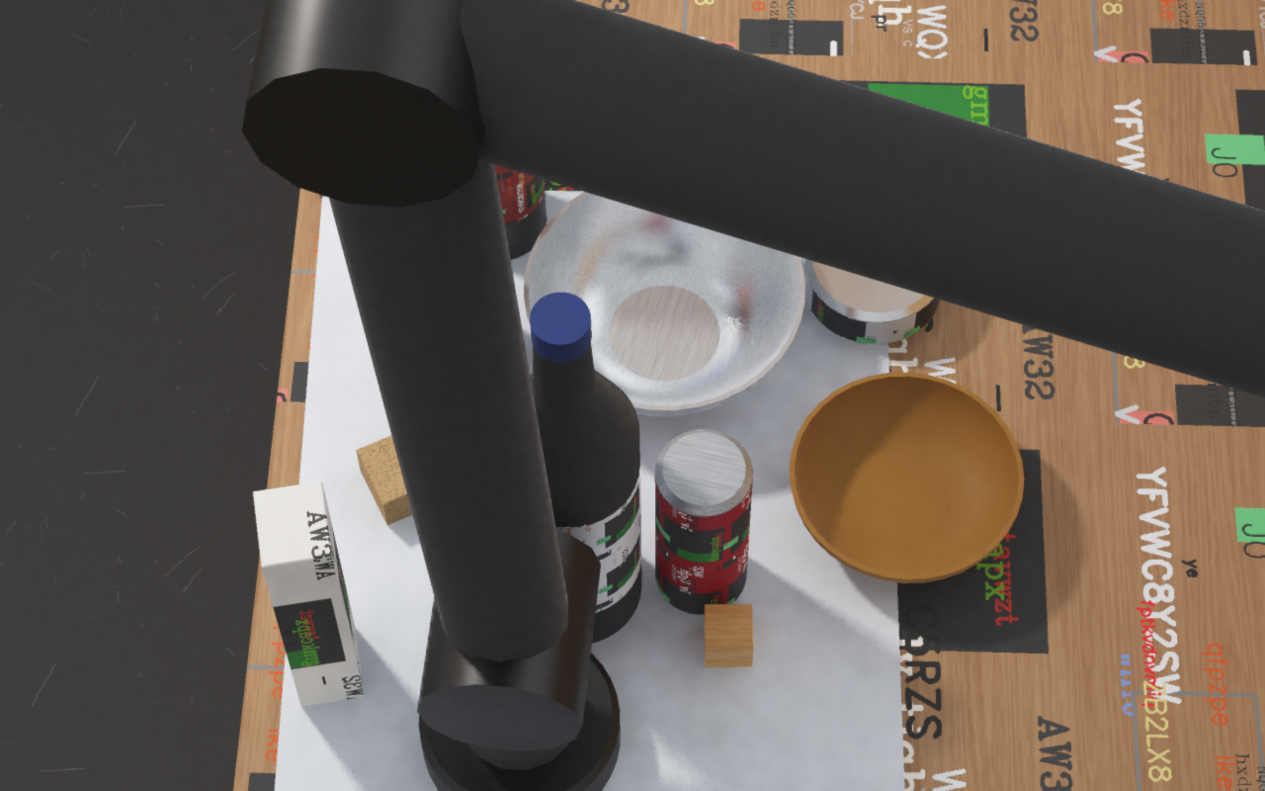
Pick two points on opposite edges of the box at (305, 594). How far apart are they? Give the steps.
Actual size ≈ 4.0 cm
Edge pixels: (272, 602), (345, 585)
Apparent size = √((345 - 272)² + (602 - 585)²) = 75 px
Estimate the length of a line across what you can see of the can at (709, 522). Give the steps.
Actual size ≈ 5.1 cm
Edge pixels: (655, 522), (749, 522)
Apparent size = 749 - 655 = 94 px
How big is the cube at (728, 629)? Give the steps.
Actual size ≈ 3.6 cm
Edge pixels: (728, 604), (728, 666)
Apparent size = 666 - 604 = 62 px
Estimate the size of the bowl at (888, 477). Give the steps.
Actual size ≈ 13.5 cm
Edge pixels: (790, 477), (1023, 477)
Apparent size = 1023 - 790 = 233 px
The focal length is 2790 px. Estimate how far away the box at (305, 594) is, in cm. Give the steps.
Distance from the camera = focal length × actual size / apparent size = 2790 × 4.0 / 75 = 148.8 cm
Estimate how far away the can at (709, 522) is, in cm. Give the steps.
Distance from the camera = focal length × actual size / apparent size = 2790 × 5.1 / 94 = 151.4 cm
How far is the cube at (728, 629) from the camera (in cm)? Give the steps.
Distance from the camera = focal length × actual size / apparent size = 2790 × 3.6 / 62 = 162.0 cm
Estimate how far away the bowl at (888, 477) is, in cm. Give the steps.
Distance from the camera = focal length × actual size / apparent size = 2790 × 13.5 / 233 = 161.7 cm
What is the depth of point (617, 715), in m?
1.546
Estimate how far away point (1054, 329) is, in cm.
100.6
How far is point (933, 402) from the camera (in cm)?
165.4
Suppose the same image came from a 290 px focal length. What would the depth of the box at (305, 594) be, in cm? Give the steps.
Distance from the camera = focal length × actual size / apparent size = 290 × 4.0 / 75 = 15.5 cm
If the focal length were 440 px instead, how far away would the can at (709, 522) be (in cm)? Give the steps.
Distance from the camera = focal length × actual size / apparent size = 440 × 5.1 / 94 = 23.9 cm
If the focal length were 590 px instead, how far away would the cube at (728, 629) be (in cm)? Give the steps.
Distance from the camera = focal length × actual size / apparent size = 590 × 3.6 / 62 = 34.3 cm
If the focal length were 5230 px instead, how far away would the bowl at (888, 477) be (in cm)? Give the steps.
Distance from the camera = focal length × actual size / apparent size = 5230 × 13.5 / 233 = 303.0 cm
